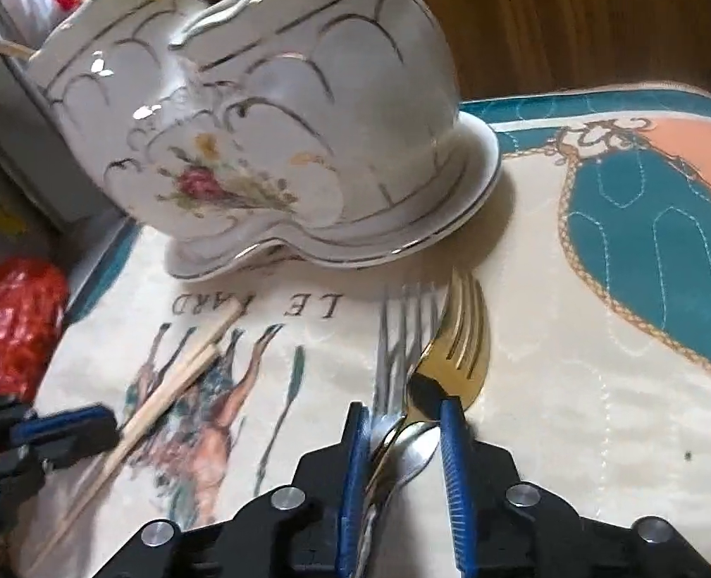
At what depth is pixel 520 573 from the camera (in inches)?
2.35

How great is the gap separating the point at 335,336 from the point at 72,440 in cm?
13.4

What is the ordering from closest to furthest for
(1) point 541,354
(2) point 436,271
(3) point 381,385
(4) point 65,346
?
(1) point 541,354, (3) point 381,385, (2) point 436,271, (4) point 65,346

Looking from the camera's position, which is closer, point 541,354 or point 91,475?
point 541,354

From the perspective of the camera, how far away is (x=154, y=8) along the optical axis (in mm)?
129

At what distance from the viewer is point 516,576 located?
0.197 feet

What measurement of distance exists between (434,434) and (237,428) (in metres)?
0.078

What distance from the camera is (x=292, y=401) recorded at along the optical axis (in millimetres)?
156

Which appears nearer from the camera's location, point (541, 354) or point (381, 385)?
point (541, 354)

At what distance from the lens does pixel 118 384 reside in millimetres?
213

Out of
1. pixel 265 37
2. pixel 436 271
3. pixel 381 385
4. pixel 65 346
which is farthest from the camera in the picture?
pixel 65 346

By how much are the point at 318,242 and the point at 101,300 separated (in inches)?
8.26

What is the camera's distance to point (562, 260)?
0.141 m

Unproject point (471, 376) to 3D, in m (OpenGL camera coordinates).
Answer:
(0.036, -0.027, -0.129)

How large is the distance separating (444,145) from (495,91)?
96.6cm

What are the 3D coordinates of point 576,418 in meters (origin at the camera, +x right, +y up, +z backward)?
(0.061, -0.036, -0.106)

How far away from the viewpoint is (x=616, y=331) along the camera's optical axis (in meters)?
0.115

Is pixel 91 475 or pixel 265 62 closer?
pixel 265 62

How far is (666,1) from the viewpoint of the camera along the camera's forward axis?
569 millimetres

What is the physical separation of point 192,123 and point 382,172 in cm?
7.0

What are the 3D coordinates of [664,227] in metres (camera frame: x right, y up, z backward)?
(0.110, 0.024, -0.127)

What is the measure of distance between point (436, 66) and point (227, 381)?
0.145m

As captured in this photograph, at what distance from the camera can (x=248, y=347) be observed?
182 mm
